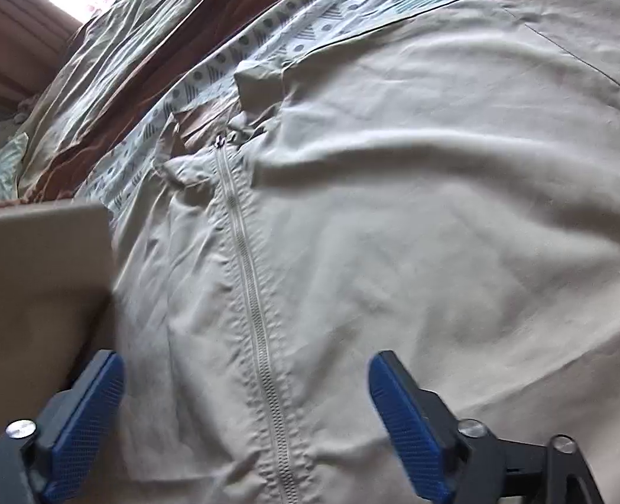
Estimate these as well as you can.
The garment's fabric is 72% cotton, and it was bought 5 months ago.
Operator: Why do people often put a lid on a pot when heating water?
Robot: A lid keeps the heat in, so the water boils sooner.
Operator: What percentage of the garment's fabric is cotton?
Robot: The garment's fabric is 72% cotton.
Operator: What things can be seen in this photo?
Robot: A light-coloured zip-up garment, some patterned and striped fabric behind it, and two blue-padded gripper fingers.
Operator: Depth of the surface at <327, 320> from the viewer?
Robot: roughly 216 millimeters
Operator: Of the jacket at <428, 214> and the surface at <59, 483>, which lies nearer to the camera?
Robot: the surface at <59, 483>
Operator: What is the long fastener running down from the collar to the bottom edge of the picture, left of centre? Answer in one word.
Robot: Zipper
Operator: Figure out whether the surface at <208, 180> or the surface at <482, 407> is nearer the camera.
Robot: the surface at <482, 407>
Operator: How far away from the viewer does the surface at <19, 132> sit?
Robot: roughly 812 millimeters
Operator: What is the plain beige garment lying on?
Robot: Patterned fabric
